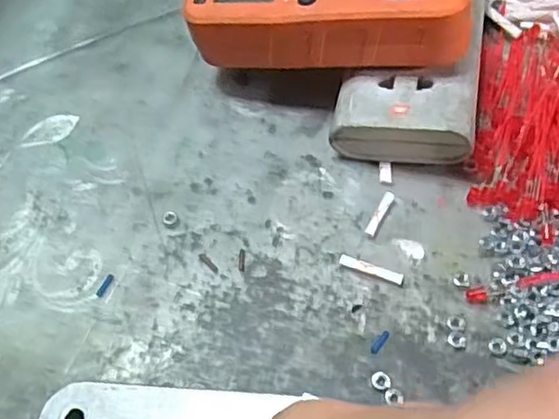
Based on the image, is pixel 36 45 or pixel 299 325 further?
pixel 36 45

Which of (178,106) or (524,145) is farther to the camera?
(178,106)

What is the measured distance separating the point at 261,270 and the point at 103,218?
77mm

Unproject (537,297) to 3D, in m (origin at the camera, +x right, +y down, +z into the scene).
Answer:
(0.104, 0.036, 0.249)

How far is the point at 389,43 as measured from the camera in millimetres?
265

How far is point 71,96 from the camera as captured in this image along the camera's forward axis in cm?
31.9

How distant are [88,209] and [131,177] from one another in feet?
0.082

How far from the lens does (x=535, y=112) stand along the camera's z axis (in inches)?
11.43

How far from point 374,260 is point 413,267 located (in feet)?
0.056

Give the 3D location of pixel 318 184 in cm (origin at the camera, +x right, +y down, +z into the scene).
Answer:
(1.8, -1.2, 28.8)

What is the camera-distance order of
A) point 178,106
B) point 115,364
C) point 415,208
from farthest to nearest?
1. point 178,106
2. point 415,208
3. point 115,364

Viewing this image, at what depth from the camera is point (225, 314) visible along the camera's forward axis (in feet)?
0.846

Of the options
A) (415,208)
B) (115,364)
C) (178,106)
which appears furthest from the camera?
(178,106)

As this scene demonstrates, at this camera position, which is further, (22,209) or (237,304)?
(22,209)

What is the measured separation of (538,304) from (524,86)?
0.113 m

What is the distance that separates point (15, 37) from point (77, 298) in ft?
0.530

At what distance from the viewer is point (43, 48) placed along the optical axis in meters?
0.336

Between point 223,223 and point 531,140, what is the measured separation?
0.479ft

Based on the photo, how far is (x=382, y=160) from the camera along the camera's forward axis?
28.7 cm

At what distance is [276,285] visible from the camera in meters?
0.264

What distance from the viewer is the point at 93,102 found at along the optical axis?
0.316 m

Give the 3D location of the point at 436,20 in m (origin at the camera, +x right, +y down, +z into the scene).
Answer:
(0.064, -0.077, 0.251)

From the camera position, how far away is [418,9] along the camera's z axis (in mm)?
252
